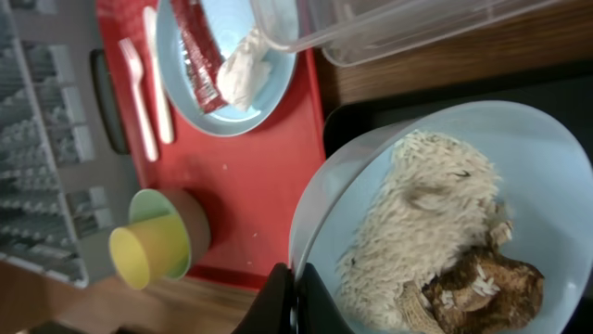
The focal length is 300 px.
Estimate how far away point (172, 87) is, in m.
0.34
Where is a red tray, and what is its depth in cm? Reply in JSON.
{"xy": [246, 173], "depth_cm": 33.4}
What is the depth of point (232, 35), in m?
0.29
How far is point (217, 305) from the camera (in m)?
0.42
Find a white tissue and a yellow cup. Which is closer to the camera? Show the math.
White tissue: at (244, 72), depth ≈ 28.1 cm
Yellow cup: at (149, 244), depth ≈ 32.7 cm
Depths: 28.1 < 32.7
Closer to the camera: white tissue
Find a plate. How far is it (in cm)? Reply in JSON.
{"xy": [229, 122], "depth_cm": 32.2}
